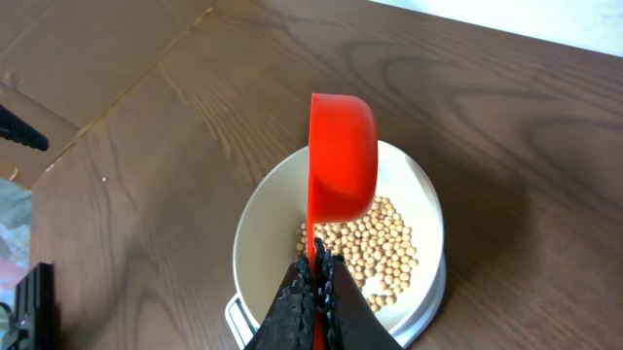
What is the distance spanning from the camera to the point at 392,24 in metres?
0.472

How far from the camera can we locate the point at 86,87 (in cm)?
76.8

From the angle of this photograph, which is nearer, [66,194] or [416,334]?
[416,334]

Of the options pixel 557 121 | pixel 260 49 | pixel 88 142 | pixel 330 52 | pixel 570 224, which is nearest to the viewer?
pixel 570 224

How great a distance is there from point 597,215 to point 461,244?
0.102 meters

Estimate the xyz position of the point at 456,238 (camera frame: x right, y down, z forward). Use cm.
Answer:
(13.5, 6.0, 28.7)

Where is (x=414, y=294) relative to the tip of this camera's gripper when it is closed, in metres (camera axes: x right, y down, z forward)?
(0.079, 0.056, 0.141)

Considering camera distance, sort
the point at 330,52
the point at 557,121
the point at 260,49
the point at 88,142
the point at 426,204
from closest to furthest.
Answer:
the point at 426,204, the point at 557,121, the point at 330,52, the point at 260,49, the point at 88,142

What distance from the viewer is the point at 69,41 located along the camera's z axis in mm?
705

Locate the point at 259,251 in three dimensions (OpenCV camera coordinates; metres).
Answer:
(-0.044, 0.069, 0.281)

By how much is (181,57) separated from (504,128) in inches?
28.03

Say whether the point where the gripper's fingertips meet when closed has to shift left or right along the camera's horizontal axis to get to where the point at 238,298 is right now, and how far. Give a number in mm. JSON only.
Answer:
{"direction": "left", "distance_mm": 76}

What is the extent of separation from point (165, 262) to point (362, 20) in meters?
0.476

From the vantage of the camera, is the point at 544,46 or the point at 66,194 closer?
the point at 544,46

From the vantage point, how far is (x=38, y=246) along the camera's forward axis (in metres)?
0.633

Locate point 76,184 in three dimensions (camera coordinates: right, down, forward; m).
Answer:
(-0.513, 0.024, 0.691)

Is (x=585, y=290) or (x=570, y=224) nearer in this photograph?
(x=585, y=290)

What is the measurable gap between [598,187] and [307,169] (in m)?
0.243

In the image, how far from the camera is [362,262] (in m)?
0.270

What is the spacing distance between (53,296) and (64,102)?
1.557 ft

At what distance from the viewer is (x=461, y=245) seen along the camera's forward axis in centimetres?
28.2

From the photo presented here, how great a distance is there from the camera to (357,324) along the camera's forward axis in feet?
0.200

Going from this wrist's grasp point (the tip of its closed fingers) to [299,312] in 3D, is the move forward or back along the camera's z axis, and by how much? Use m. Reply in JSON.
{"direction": "back", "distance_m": 0.025}

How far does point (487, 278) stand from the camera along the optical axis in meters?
0.262

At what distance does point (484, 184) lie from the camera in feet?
0.983

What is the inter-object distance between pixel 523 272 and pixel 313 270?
0.794ft

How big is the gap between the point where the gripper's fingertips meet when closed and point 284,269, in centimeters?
20.5
